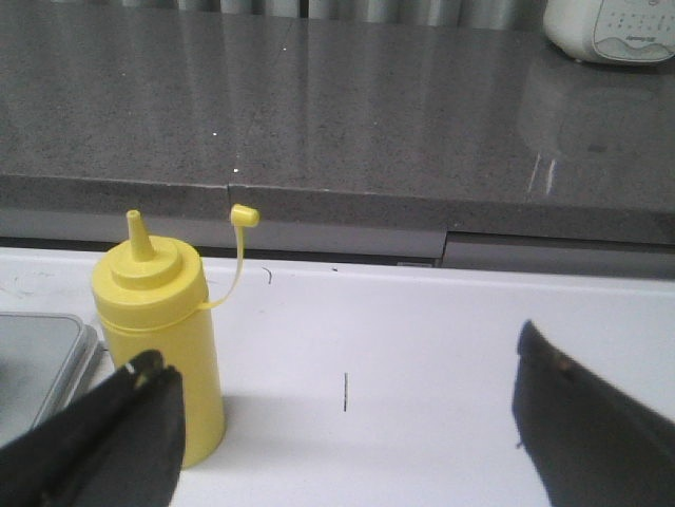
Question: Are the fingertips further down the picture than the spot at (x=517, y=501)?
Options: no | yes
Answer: no

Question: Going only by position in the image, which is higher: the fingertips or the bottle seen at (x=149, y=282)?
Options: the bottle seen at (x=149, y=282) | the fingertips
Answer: the bottle seen at (x=149, y=282)

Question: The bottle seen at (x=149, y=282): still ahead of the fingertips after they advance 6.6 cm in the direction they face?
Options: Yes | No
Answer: Yes

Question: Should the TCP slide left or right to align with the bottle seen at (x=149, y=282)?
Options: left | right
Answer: left

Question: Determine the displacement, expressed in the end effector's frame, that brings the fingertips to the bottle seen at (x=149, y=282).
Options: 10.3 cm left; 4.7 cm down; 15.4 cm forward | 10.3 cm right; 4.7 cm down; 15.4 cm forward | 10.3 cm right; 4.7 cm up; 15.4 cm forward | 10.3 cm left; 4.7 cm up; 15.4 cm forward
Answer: 10.3 cm left; 4.7 cm down; 15.4 cm forward

